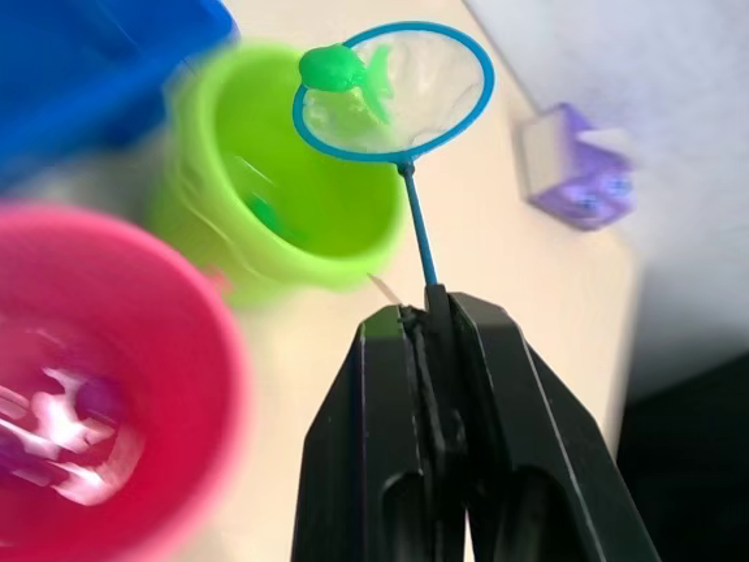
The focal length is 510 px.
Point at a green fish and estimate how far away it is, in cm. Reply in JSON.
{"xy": [333, 68], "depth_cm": 18.5}
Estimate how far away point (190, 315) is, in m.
0.183
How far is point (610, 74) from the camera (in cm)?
58.4
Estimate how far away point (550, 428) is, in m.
0.061
